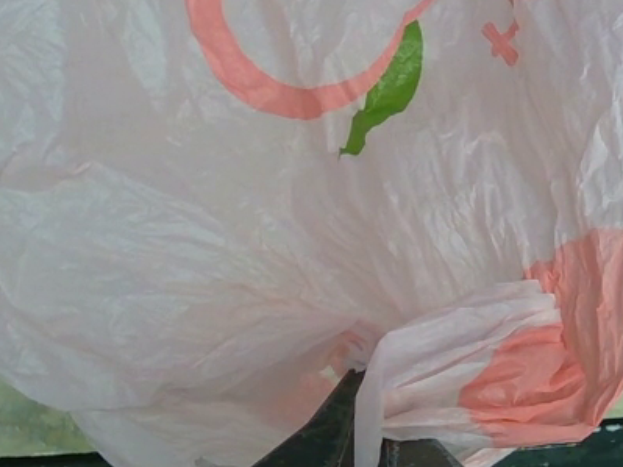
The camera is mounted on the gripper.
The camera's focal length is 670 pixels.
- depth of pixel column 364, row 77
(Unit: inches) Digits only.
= 10.4
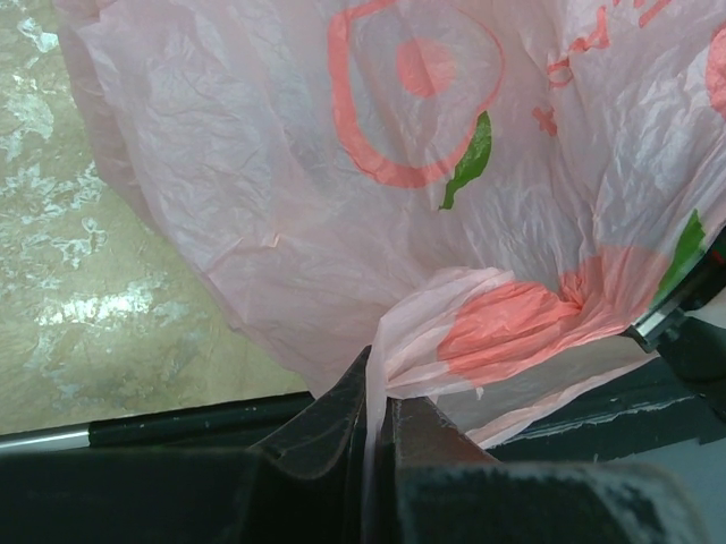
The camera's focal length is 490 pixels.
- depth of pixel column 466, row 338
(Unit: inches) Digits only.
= 4.8
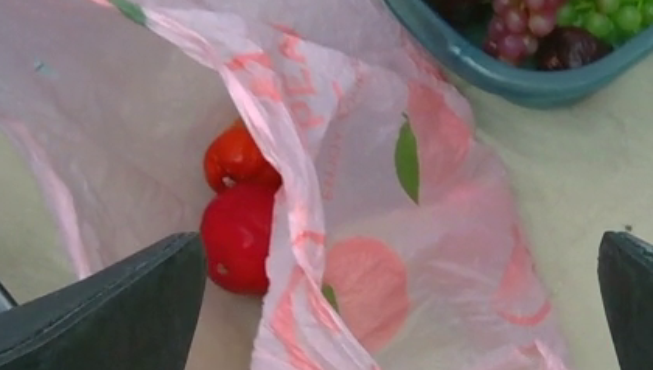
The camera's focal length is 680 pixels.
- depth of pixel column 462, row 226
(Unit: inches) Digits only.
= 17.5
